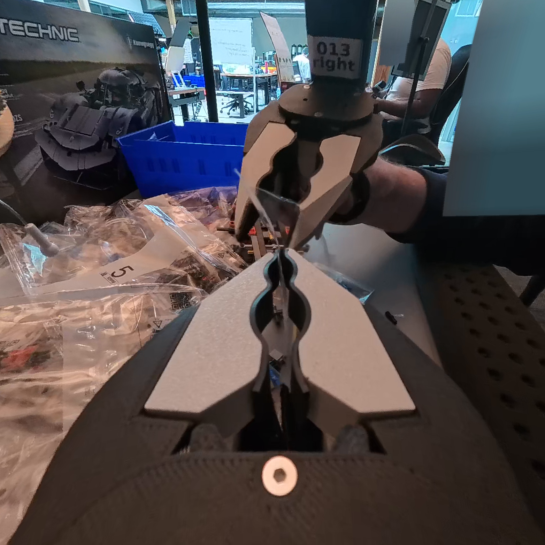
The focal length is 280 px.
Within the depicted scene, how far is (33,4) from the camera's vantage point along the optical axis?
36.2 centimetres

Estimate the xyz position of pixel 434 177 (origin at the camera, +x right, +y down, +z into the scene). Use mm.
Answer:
(178, -104, 305)

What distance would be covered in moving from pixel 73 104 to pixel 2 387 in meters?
0.411

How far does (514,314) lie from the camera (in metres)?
0.264

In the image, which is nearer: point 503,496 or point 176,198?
point 503,496

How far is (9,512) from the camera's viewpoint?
0.156 m

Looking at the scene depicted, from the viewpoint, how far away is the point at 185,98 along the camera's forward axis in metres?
3.288

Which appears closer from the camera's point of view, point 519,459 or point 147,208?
point 519,459

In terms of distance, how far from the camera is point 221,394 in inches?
2.60

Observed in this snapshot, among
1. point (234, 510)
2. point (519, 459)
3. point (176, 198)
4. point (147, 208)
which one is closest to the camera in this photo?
point (234, 510)

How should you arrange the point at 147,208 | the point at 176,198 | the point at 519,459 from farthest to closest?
1. the point at 176,198
2. the point at 147,208
3. the point at 519,459

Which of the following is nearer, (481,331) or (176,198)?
(481,331)

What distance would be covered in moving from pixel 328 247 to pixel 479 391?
247mm

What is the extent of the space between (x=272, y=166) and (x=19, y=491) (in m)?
0.245

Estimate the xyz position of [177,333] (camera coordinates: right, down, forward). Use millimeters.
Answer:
(-28, 18, 85)

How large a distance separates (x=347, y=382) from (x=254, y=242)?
28.8 centimetres

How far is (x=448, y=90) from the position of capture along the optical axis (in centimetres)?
167.9

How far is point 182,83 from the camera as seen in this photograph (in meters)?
3.216

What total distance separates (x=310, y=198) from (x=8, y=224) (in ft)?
1.056

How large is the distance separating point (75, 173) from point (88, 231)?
143mm

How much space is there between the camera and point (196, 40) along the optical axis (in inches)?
192.79

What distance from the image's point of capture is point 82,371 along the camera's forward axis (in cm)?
20.6

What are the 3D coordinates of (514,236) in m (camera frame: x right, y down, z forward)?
(0.264, -0.039, 0.297)
